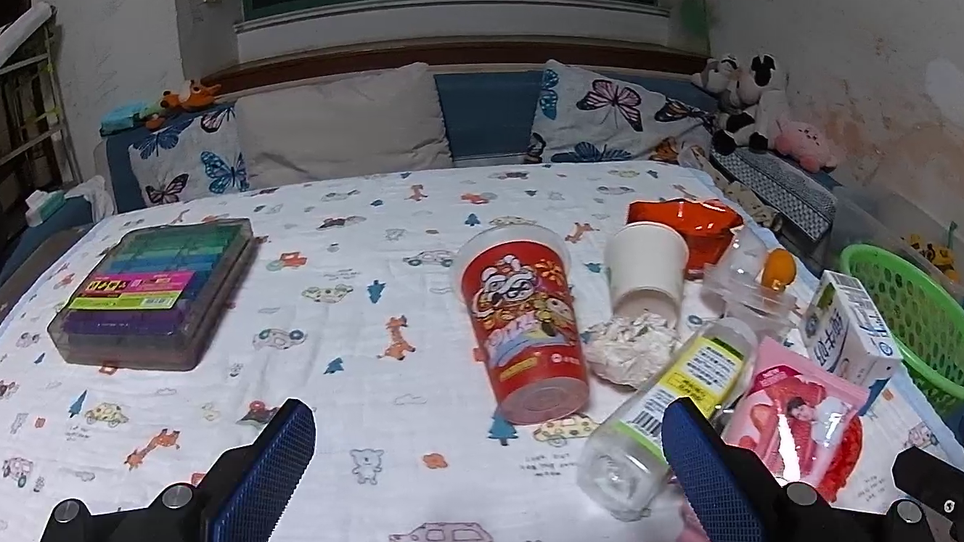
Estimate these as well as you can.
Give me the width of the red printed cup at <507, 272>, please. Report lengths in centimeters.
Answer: 6 cm
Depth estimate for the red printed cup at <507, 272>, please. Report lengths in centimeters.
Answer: 29 cm
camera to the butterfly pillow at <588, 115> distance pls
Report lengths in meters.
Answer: 1.23 m
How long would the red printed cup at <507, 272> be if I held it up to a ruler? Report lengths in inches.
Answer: 5 in
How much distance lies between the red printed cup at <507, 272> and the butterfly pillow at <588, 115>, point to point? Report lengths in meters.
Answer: 1.09 m
